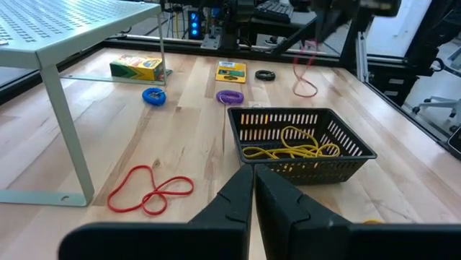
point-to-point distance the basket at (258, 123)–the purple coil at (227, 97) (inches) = 5.8
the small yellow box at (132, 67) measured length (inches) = 4.3
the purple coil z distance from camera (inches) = 18.3
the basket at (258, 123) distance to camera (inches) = 13.2
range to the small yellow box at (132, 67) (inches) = 19.8
